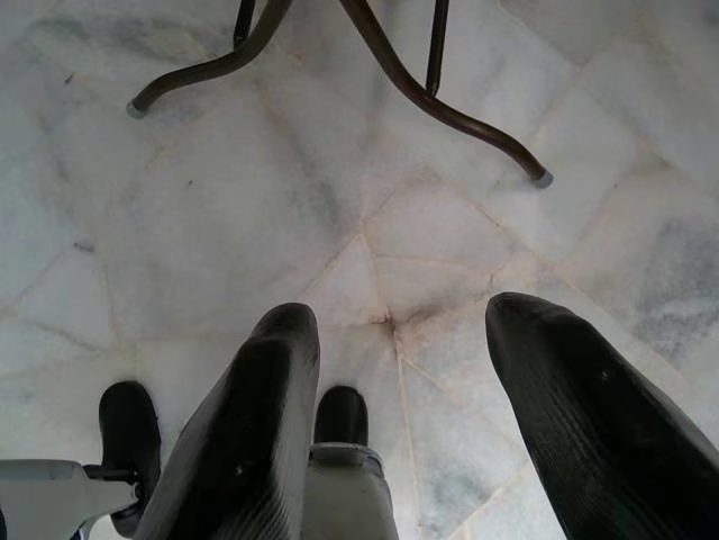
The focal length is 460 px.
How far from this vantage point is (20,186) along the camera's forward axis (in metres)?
0.690

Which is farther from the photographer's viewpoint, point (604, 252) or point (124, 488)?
point (604, 252)

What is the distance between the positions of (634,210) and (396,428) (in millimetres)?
491

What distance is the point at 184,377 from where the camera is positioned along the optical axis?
2.096ft

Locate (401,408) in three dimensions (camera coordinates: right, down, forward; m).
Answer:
(0.061, 0.199, 0.630)

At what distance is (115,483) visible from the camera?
0.509m

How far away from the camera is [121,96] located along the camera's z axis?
2.350 feet

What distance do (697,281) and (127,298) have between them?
2.783 ft

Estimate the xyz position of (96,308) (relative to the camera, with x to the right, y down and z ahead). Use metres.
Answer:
(-0.381, 0.062, 0.654)

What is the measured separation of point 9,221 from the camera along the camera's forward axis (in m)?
0.679

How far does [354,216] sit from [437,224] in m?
0.126

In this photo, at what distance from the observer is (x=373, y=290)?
661mm

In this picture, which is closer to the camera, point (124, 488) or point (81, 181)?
point (124, 488)

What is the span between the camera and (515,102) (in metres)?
0.720

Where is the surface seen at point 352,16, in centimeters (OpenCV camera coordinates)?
(-0.6, -24.1, 43.4)

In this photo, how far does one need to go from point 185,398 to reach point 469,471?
0.406 metres

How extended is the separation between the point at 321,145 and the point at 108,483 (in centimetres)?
51.9

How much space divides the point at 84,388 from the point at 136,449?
128mm

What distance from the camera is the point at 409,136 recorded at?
704mm

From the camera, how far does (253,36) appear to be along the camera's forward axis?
51.6cm

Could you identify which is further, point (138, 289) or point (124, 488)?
point (138, 289)
